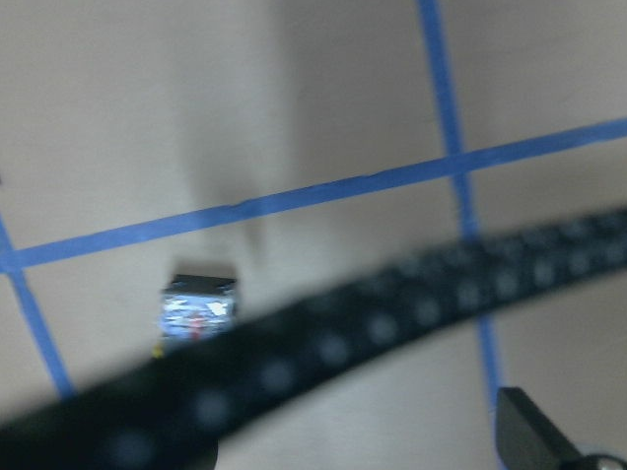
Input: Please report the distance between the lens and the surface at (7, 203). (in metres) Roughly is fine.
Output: Looks like 0.24m.
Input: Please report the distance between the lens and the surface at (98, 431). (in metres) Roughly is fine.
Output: Looks like 0.15m.
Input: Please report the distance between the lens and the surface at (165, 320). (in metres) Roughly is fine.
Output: Looks like 0.22m.
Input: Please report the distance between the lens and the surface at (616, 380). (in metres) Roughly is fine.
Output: Looks like 0.27m.
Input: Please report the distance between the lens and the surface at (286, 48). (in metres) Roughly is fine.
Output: Looks like 0.22m.
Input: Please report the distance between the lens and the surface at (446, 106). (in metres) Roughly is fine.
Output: Looks like 0.23m.
